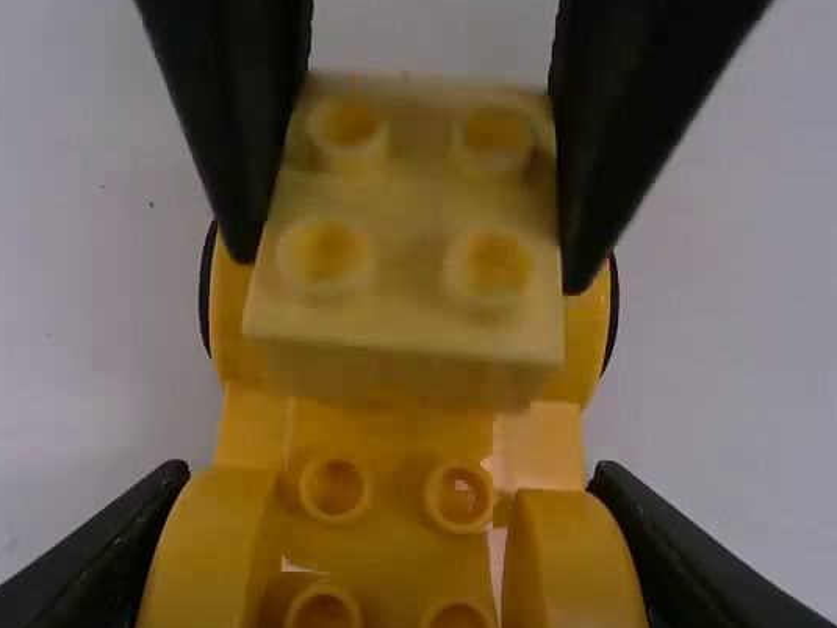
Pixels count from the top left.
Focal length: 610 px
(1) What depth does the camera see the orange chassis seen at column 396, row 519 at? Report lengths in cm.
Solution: 8.1 cm.
